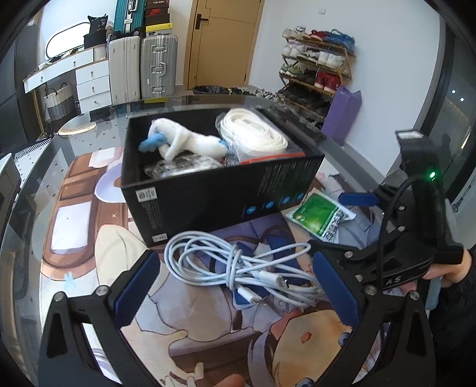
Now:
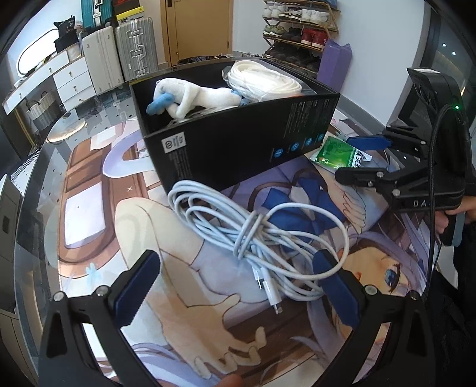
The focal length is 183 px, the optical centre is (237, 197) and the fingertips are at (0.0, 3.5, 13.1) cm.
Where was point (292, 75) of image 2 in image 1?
[282, 130]
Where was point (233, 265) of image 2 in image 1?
[187, 305]
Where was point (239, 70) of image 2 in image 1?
[231, 119]
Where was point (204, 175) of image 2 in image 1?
[174, 223]
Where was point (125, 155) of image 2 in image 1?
[117, 181]
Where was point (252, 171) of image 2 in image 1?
[223, 223]
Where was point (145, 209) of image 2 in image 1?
[123, 239]
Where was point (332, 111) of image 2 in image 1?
[314, 171]
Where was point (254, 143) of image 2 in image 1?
[225, 201]
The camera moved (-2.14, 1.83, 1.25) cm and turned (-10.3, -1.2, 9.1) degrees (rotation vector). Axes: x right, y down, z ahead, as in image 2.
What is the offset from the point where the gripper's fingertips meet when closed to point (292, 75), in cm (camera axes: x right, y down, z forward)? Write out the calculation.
In image 1: (282, 130)
Lens distortion: too large to triangulate
Depth ≈ 17.2 cm
Right of the camera ≈ 6.5 cm
Down from the camera ≈ -14.3 cm
From the fingertips = (right, down, depth) − fingertips = (6.5, -14.3, 17.2) − (0.0, 3.5, 13.1) = (6.5, -17.8, 4.1) cm
Between the fingers? no
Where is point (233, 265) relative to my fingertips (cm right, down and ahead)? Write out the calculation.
In image 1: (187, 305)
Lens distortion: too large to triangulate
Depth ≈ 12.1 cm
Right of the camera ≈ -0.3 cm
Down from the camera ≈ 4.7 cm
From the fingertips = (right, down, depth) − fingertips = (-0.3, 4.7, 12.1) − (0.0, 3.5, 13.1) = (-0.3, 1.2, -1.0) cm
Between the fingers? yes
